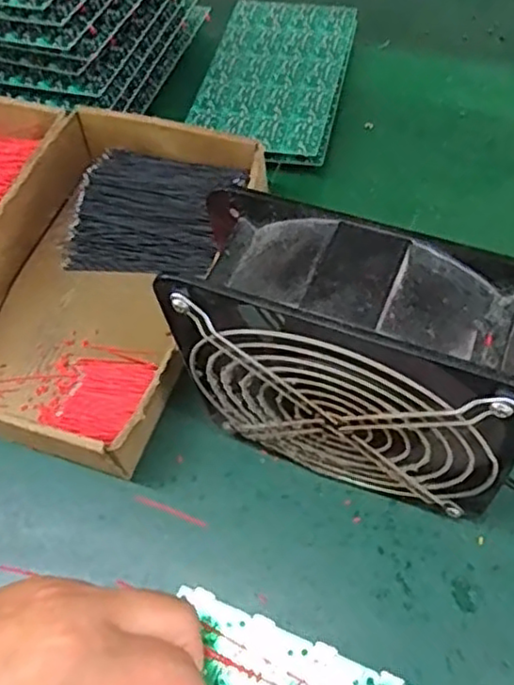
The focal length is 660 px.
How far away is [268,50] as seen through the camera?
0.53 metres

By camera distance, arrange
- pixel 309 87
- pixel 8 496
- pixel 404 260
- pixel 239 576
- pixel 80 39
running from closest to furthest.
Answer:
pixel 404 260
pixel 239 576
pixel 8 496
pixel 80 39
pixel 309 87

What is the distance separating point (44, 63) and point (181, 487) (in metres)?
0.33

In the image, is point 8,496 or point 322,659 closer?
point 322,659

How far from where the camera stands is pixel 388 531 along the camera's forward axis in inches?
13.33

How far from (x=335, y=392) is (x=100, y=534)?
0.17m

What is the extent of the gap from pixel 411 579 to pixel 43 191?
0.34m

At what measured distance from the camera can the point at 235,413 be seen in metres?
0.33

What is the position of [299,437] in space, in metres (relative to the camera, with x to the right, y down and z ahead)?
(0.021, 0.046, 0.320)

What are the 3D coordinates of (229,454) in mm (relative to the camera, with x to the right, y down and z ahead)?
(-15, 62, 368)

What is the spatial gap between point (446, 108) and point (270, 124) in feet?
0.47

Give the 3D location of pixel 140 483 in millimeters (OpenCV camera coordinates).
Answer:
(-64, 77, 368)

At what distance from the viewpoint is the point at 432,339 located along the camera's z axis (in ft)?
0.75

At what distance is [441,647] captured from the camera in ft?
1.01

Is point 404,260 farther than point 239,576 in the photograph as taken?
No

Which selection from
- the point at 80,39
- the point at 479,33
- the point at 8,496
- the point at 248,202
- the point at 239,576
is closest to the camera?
the point at 248,202

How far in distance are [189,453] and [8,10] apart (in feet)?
1.04

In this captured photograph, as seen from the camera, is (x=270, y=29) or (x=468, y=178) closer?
(x=468, y=178)

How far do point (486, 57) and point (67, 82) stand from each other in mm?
341

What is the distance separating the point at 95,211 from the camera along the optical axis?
45.5cm

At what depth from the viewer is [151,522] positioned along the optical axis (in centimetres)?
35.6

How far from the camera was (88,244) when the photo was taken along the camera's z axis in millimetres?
450

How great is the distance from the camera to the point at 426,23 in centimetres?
57.6
